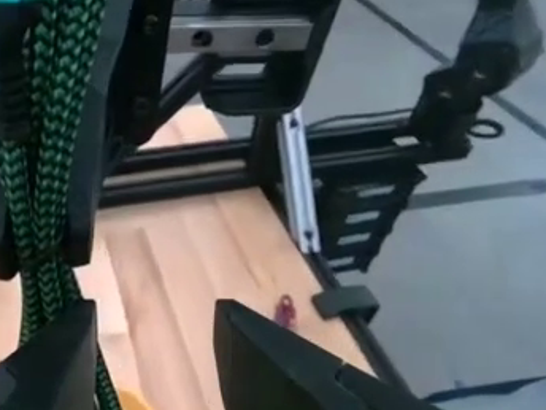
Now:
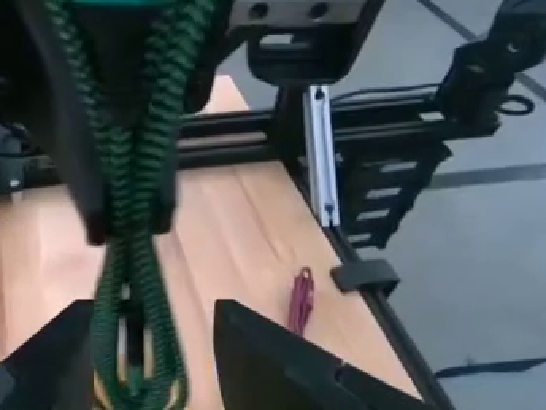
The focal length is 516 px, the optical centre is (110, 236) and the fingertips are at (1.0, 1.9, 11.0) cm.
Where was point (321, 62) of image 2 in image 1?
[274, 91]
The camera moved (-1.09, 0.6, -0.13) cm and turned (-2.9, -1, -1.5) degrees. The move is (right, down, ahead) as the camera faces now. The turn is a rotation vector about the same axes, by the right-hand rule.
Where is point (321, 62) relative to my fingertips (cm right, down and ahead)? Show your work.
Same point in image 1: (274, 91)
Lens distortion: small
Corrected for the turn = (274, 91) rotated by (2.9, 1, 1.5) degrees = (291, 66)
Disparity in x = 291 - 321 = -30 px
Pixels from centre = 291 - 110 = 181 px
Depth = (focal length * move right - pixels from centre * move ahead) / disparity = (516 * (-1.09) - 181 * (-0.13)) / (-30) = (-562.44 - (-23.53)) / (-30) = -538.91 / (-30) = 18.0 cm
Right of the camera = (x - centre x) * depth / focal length = (321 - 110) * 18.0 / 516 = 7.4 cm
Down from the camera = (y - centre y) * depth / focal length = (62 - 236) * 18.0 / 516 = -6.1 cm
From the fingertips = (right, down, depth) - fingertips = (7.4, -6.1, 18.0) - (1.0, 1.9, 11.0) = (6.4, -8.0, 7.0) cm
Between the fingers? no
